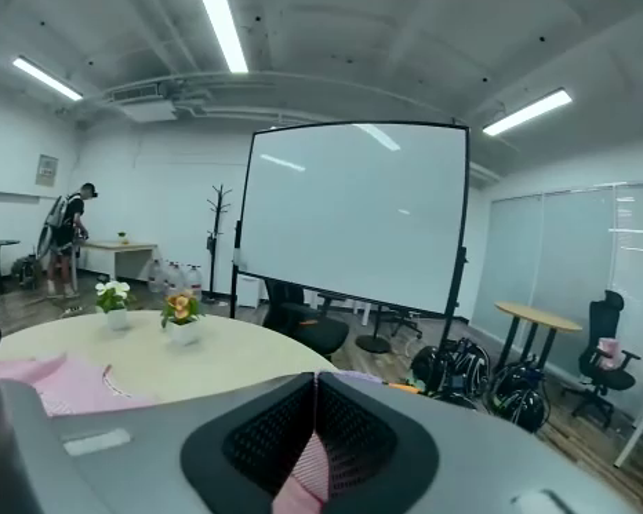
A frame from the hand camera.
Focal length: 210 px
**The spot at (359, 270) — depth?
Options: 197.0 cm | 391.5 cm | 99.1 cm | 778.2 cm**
99.1 cm

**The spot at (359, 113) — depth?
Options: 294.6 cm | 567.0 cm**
294.6 cm

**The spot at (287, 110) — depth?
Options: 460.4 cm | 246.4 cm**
246.4 cm

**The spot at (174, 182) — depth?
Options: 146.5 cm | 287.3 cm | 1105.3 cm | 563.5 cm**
287.3 cm

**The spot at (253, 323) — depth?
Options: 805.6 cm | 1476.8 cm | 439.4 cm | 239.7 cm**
239.7 cm

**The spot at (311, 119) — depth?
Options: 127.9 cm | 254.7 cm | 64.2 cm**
254.7 cm

